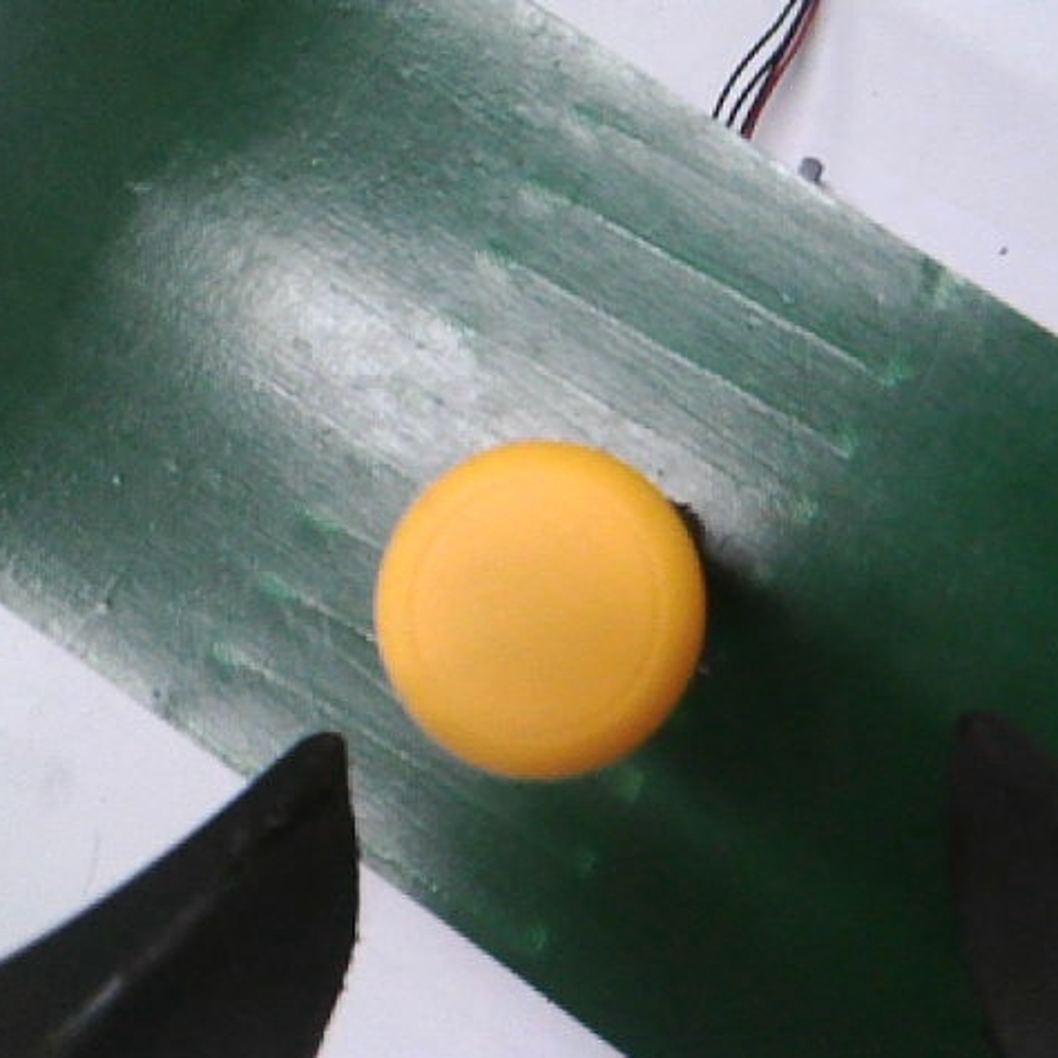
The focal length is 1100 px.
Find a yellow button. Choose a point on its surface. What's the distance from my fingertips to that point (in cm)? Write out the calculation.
Where the fingertips would meet: at (672, 811), depth ≈ 11.7 cm
Yellow button: at (541, 601), depth ≈ 12.2 cm
Ahead = object depth - fingertip depth = 12.2 - 11.7 = 0.5 cm
Right of the fingertips ≈ -1.4 cm
Down from the fingertips ≈ -2.2 cm
Distance = sqrt(ahead^2 + right^2 + down^2) = sqrt(0.5^2 + (-1.4)^2 + (-2.2)^2) = 2.7 cm
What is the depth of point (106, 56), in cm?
21.0
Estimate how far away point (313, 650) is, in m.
0.20
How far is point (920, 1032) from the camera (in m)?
0.19
